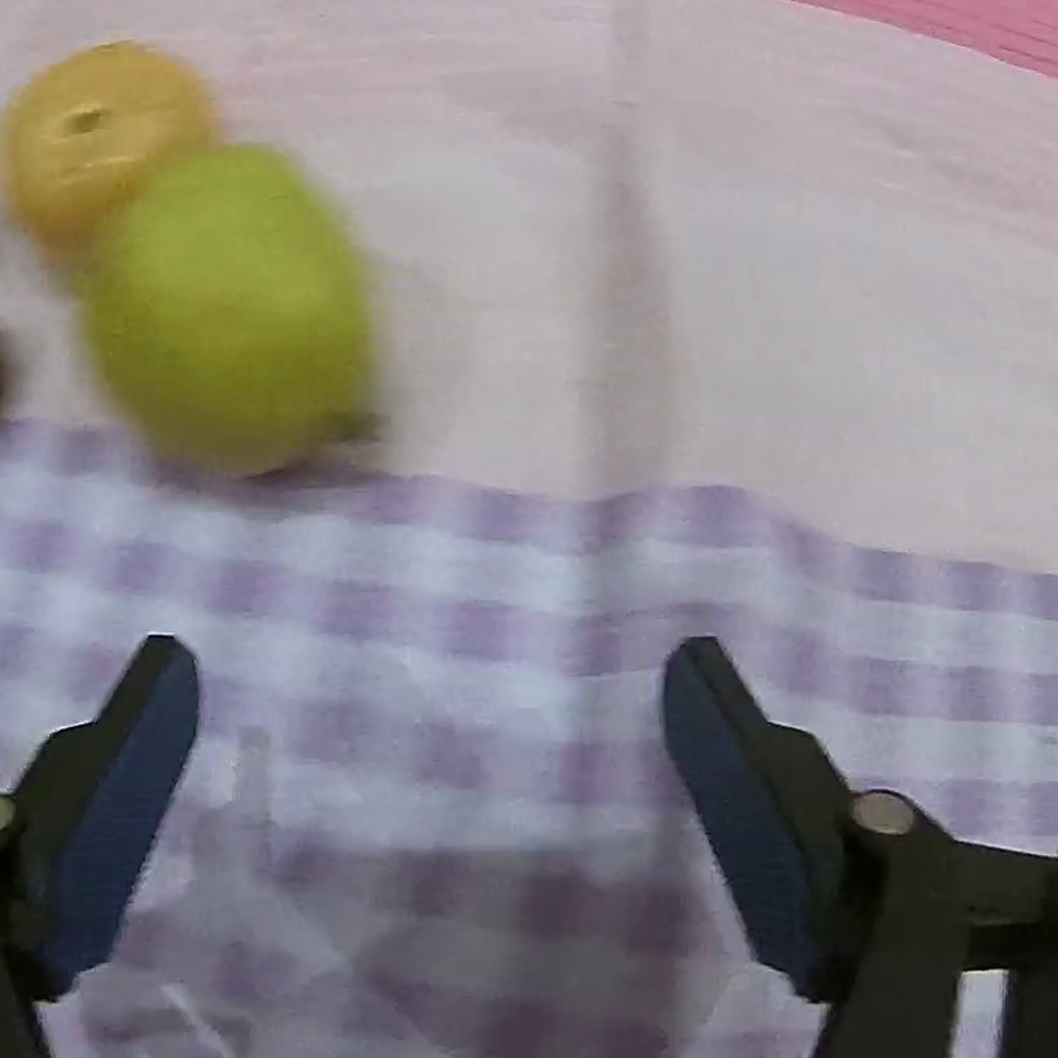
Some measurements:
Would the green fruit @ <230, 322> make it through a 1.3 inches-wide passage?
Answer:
no
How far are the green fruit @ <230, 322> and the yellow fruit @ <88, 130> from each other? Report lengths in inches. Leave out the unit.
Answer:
3.9
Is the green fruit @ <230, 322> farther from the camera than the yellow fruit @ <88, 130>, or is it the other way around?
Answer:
yellow fruit
